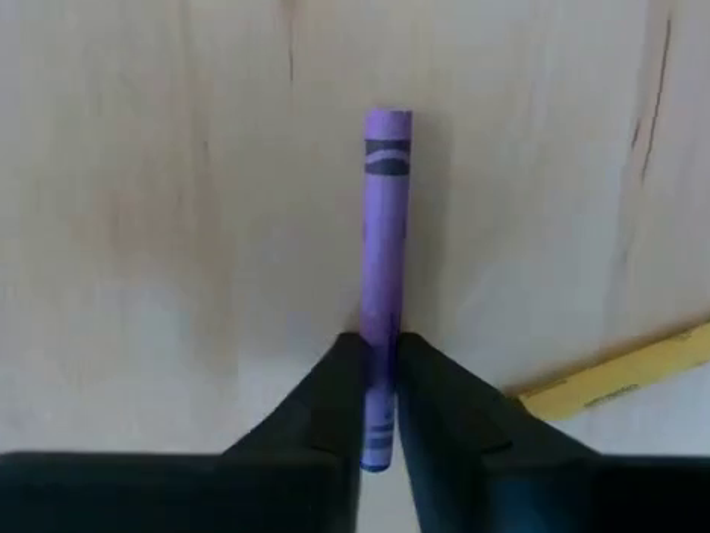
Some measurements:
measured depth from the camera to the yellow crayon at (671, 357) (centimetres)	12.0
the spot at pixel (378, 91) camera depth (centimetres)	9.0
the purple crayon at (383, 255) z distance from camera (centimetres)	9.5
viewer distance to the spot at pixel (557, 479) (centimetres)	4.3
